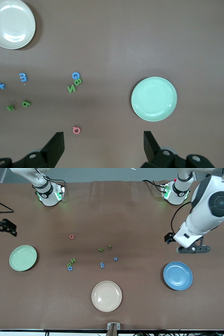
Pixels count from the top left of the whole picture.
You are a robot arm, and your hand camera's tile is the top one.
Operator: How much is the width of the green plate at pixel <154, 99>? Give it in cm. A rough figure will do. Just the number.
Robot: 20
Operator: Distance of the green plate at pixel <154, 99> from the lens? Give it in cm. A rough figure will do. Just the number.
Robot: 61
